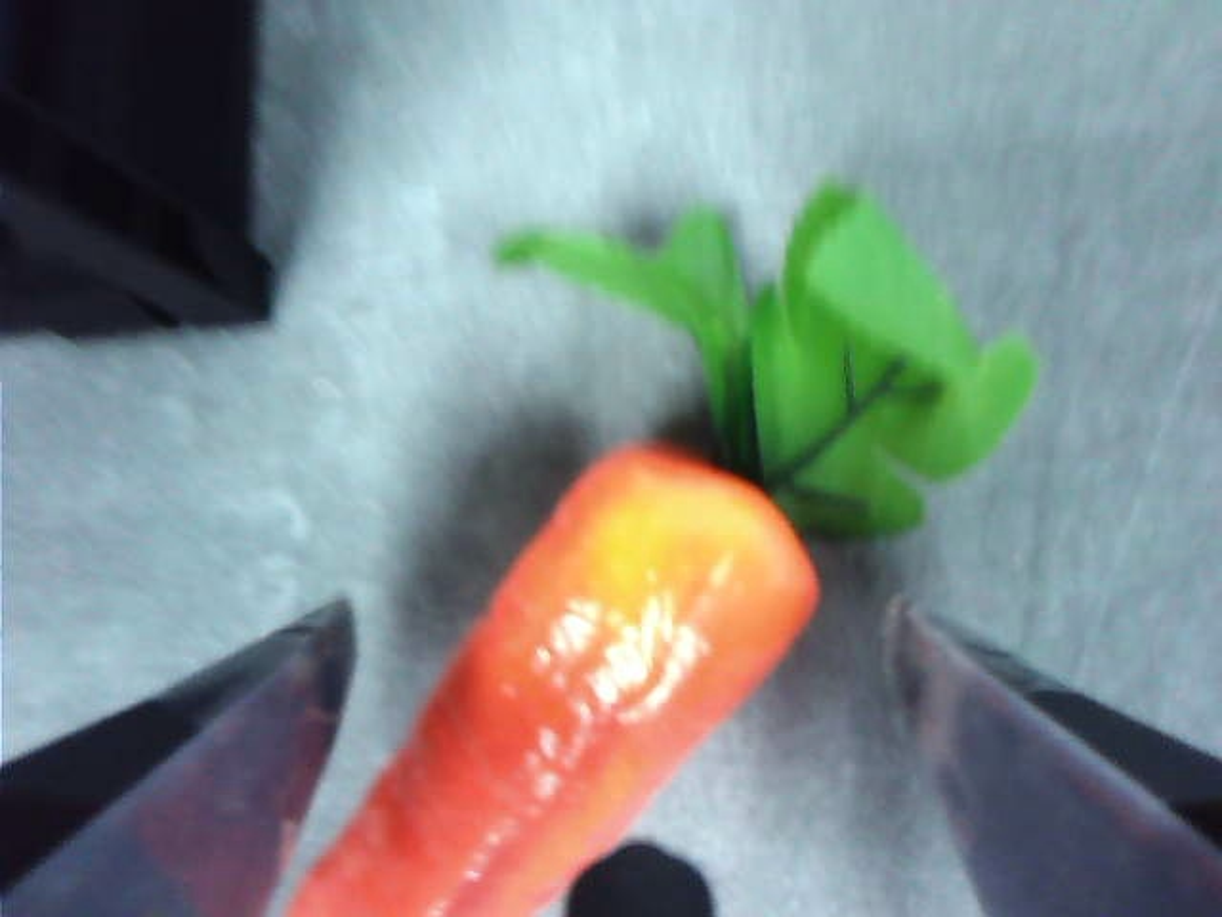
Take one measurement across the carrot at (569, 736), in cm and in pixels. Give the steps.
Real size ≈ 3.4 cm
Endpoints: (458, 654), (651, 797)
Size in pixels = sqrt((651 - 458)^2 + (797 - 654)^2) = 240 px
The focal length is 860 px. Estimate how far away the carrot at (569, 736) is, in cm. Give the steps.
Distance = focal length * real size / size in pixels = 860 * 3.4 / 240 = 12.2 cm
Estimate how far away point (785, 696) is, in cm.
14.5
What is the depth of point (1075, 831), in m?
0.096
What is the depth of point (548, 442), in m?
0.159
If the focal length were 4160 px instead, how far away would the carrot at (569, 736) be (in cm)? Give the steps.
Distance = focal length * real size / size in pixels = 4160 * 3.4 / 240 = 58.9 cm
